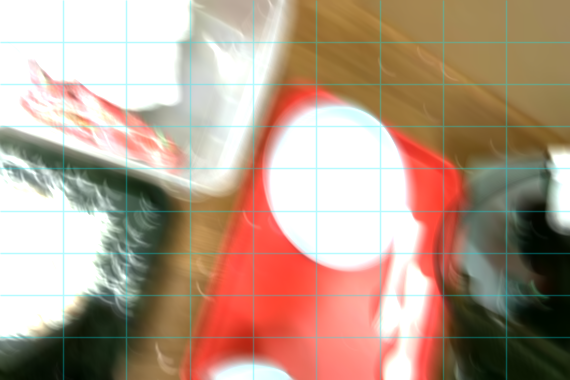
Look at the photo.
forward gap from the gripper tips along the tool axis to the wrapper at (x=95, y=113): 231 millimeters
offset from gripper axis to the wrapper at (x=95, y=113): 169 millimeters left / 3 millimeters up
